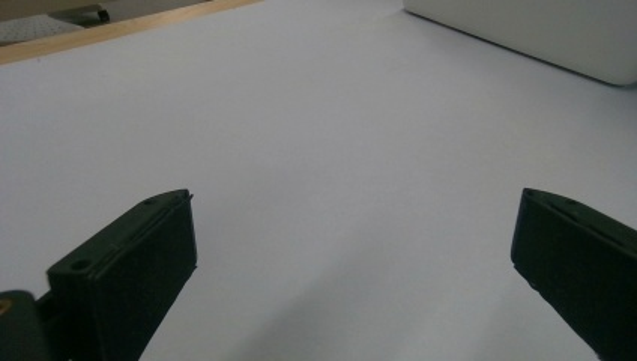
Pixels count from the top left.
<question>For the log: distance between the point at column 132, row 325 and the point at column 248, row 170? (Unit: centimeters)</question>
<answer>14.8 cm.</answer>
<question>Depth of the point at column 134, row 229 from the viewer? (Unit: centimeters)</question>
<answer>6.8 cm.</answer>
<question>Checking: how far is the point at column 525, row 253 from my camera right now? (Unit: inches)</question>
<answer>3.4 in.</answer>
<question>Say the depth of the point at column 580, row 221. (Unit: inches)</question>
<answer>2.8 in.</answer>
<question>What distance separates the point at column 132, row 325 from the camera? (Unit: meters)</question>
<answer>0.064 m.</answer>
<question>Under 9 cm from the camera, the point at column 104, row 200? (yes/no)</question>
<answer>No.</answer>
